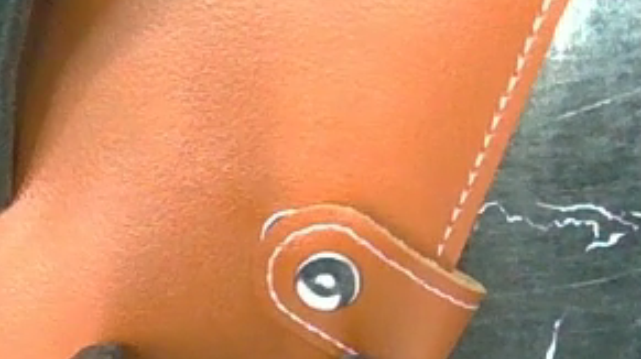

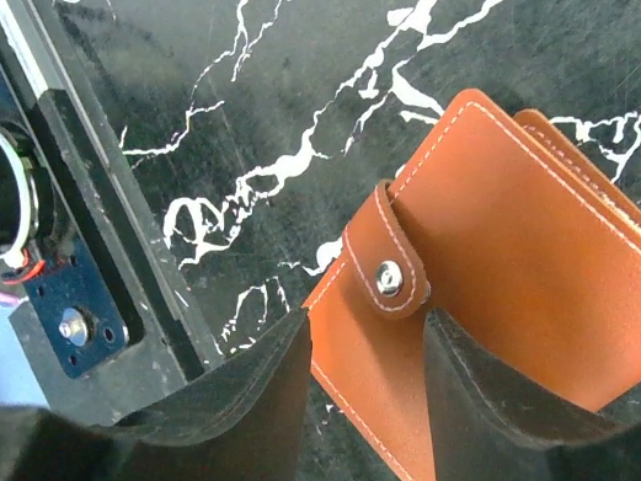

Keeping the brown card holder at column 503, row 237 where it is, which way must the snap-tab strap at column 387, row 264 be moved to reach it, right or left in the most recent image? right
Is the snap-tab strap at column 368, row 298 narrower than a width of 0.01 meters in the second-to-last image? No
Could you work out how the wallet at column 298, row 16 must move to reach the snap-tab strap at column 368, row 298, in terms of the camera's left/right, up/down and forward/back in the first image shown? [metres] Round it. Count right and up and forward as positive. (0.01, -0.04, 0.01)
